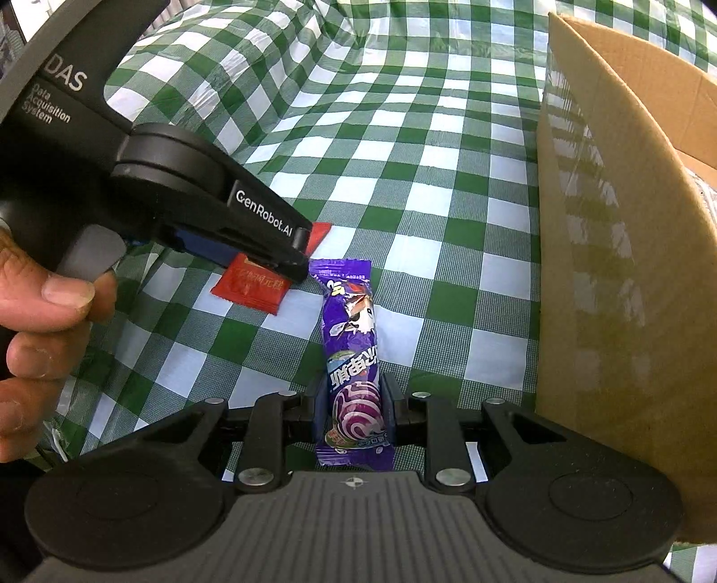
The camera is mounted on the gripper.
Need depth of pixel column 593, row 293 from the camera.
10.2 cm.
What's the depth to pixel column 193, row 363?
19.9 cm.
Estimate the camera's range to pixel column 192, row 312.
22.2 cm.
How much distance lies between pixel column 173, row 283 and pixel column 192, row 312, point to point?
4.1 cm.
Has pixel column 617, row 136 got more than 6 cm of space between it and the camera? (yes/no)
Yes.
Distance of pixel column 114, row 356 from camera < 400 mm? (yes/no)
Yes.
